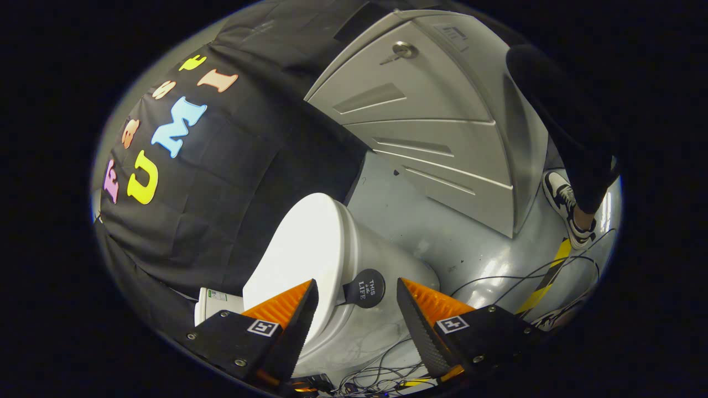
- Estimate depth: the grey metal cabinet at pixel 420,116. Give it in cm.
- 16.9 centimeters
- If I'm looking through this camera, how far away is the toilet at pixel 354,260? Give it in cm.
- 18.3 centimeters
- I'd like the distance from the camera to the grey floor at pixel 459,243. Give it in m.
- 0.460 meters
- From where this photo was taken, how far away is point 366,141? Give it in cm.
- 40.2 centimeters
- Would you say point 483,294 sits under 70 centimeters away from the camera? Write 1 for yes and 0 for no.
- 1
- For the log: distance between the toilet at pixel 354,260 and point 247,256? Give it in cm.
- 96.2 centimeters
